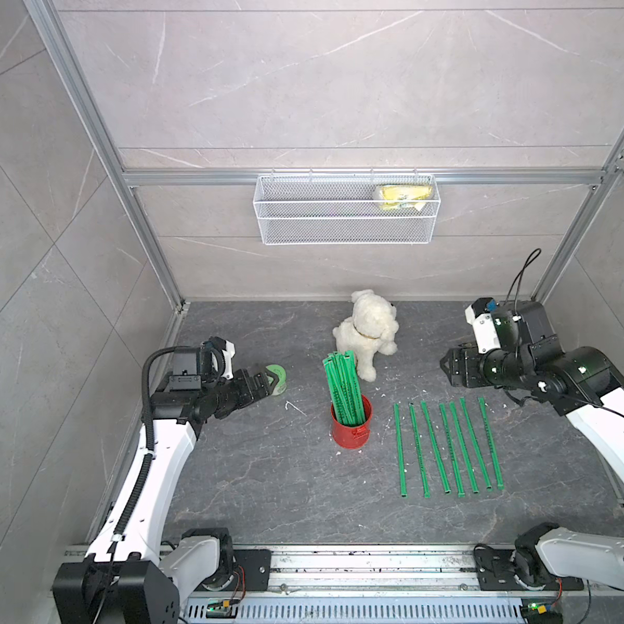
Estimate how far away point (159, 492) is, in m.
0.46
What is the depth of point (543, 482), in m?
0.86
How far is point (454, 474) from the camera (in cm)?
87.2
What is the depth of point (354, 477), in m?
0.87
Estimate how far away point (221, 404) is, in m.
0.66
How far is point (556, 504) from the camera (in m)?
0.83
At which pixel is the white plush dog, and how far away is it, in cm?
(371, 330), 94.2 cm
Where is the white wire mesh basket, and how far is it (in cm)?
(398, 208), 90.9 cm
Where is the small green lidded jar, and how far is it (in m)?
(277, 369), 1.004 m
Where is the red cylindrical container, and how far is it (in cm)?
(350, 437), 85.0 cm
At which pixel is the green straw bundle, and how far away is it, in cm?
(341, 366), 84.3 cm
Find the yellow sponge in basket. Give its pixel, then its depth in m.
(392, 197), 0.870 m
